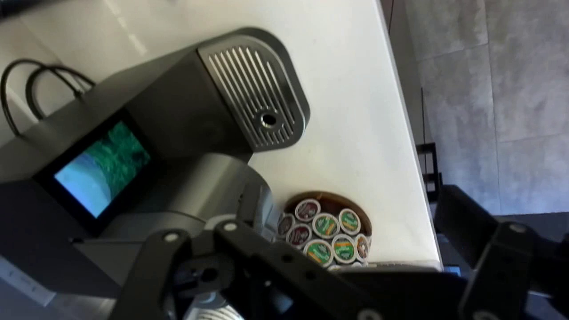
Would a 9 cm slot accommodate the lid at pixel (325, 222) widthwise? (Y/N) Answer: Y.
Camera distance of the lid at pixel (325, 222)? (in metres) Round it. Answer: 0.60 m.
